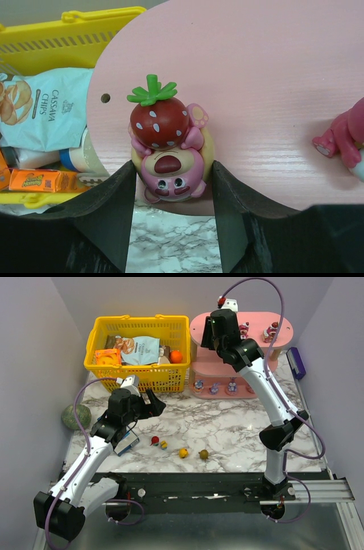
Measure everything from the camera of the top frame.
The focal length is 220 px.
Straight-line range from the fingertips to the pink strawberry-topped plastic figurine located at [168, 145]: 35 millimeters.
